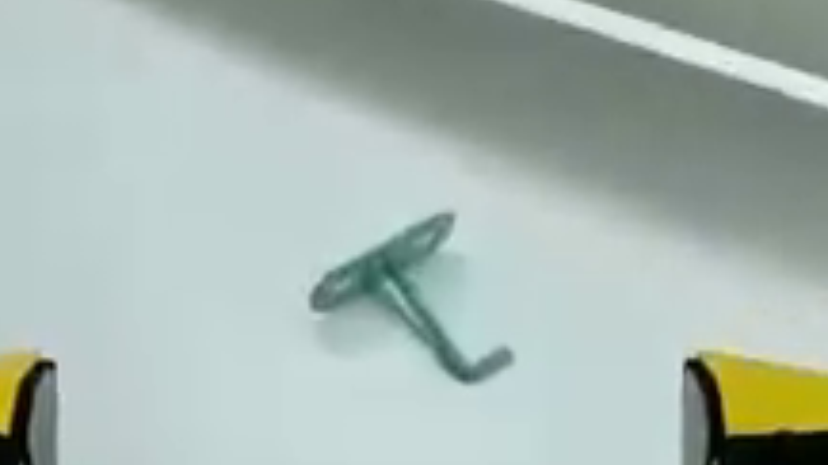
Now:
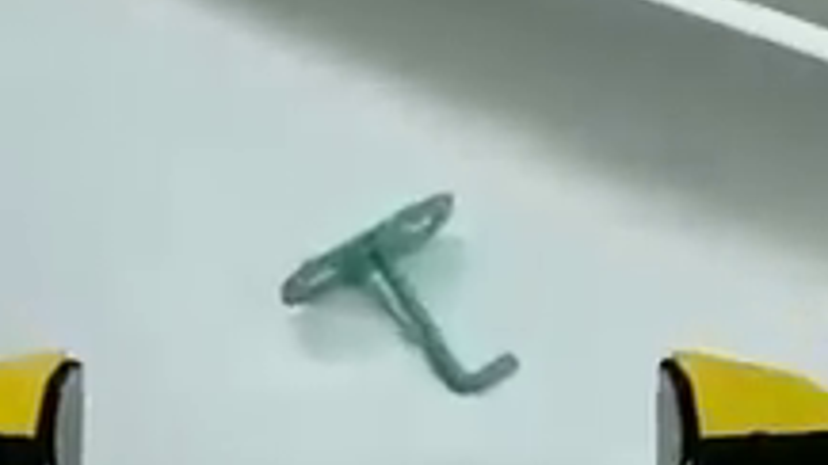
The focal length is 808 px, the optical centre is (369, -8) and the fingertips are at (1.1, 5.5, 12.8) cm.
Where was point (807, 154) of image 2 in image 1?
[769, 178]
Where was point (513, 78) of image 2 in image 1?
[504, 113]
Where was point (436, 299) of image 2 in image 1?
[444, 306]
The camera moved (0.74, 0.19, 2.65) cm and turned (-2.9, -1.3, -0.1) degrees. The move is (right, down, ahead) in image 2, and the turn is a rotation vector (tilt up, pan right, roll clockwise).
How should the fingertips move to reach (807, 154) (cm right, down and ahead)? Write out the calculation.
In image 1: (769, 178)
Lens distortion: too large to triangulate
Estimated depth ≈ 19.1 cm
Right of the camera ≈ 11.8 cm
Down from the camera ≈ 4.3 cm
Offset = (right, down, depth) - fingertips = (11.8, 4.3, 19.1) - (1.1, 5.5, 12.8) = (10.7, -1.2, 6.3) cm
Would closing now pinch that exact spot? no
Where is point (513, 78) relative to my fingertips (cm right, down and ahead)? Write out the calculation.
In image 1: (504, 113)
Lens distortion: small
With the camera's turn undone = (504, 113) rotated by (2.9, 1.3, 0.1) degrees = (522, 72)
Parallax in x = 522 - 513 = 9 px, too small to triangulate
Estimated depth ≈ 23.2 cm
Right of the camera = (x - centre x) * depth / focal length = (513 - 369) * 23.2 / 808 = 4.1 cm
Down from the camera = (y - centre y) * depth / focal length = (78 - (-8)) * 23.2 / 808 = 2.5 cm
Offset = (right, down, depth) - fingertips = (4.1, 2.5, 23.2) - (1.1, 5.5, 12.8) = (3.0, -3.0, 10.4) cm
Would closing now pinch that exact spot? no
